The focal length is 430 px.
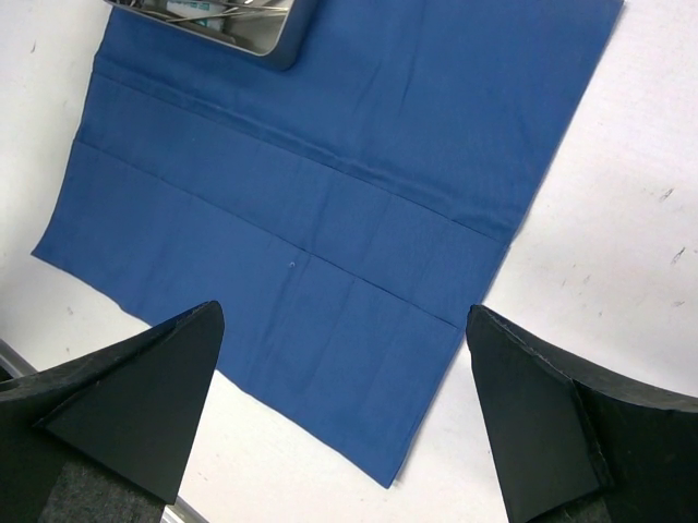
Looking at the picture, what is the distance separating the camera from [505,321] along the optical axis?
122 millimetres

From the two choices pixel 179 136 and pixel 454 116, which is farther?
pixel 179 136

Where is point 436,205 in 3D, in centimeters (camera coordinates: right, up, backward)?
(5.6, 3.8, -30.2)

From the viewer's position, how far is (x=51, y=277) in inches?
17.53

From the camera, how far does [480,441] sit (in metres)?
0.30

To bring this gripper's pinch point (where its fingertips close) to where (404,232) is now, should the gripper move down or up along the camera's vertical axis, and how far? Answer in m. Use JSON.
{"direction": "up", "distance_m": 0.038}

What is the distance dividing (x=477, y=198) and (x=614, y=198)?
0.08 m

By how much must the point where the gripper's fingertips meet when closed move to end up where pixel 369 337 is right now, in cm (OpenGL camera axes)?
(1.4, -4.0, -17.2)

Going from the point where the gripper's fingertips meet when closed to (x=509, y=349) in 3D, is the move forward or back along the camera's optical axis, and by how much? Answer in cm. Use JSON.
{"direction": "back", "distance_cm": 4.3}

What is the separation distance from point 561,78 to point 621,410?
269 mm

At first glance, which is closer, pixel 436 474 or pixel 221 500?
pixel 436 474

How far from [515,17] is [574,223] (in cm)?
14.2

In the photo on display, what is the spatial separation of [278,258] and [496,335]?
25.3 centimetres

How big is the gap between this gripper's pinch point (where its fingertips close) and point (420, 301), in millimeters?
167

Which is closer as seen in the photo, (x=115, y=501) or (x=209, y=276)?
(x=115, y=501)

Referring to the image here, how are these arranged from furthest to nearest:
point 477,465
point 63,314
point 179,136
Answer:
point 63,314 → point 179,136 → point 477,465

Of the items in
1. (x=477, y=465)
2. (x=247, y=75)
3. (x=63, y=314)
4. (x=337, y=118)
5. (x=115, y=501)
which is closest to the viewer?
(x=115, y=501)

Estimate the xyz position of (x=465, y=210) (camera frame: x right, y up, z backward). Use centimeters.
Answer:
(7.4, 3.4, -29.6)

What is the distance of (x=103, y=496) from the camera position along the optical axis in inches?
3.23

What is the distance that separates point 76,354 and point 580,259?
1.543 ft

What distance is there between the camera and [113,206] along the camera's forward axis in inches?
16.13

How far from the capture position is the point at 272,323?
1.150 ft

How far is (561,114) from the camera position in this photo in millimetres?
274

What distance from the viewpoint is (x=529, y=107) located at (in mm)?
280

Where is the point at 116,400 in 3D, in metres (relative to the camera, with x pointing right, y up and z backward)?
(-0.049, -0.029, -0.086)

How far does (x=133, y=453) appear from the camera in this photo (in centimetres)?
9.2

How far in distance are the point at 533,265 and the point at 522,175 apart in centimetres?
6.0
